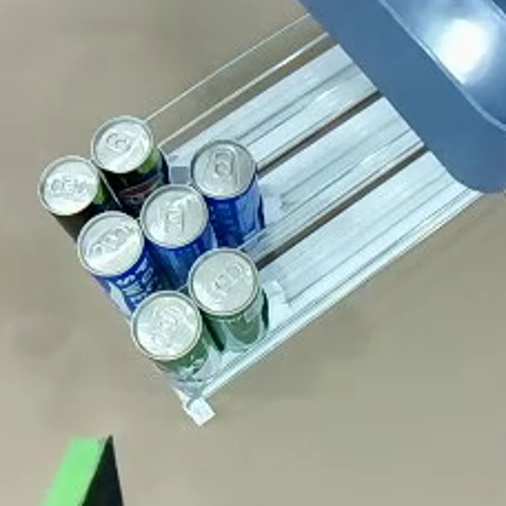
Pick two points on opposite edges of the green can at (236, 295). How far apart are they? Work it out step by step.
Real size ≈ 4.7 cm
Endpoints: (202, 313), (260, 284)
Size in pixels = √((260 − 202)² + (313 − 284)²) = 65 px
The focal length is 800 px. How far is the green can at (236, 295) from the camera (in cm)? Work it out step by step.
Depth = focal length × real size ÷ size in pixels = 800 × 4.7 ÷ 65 = 57.8 cm
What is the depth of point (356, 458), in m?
0.672
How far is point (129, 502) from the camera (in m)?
0.658
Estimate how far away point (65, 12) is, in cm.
83.2
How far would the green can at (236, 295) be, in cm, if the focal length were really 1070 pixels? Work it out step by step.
Depth = focal length × real size ÷ size in pixels = 1070 × 4.7 ÷ 65 = 77.4 cm
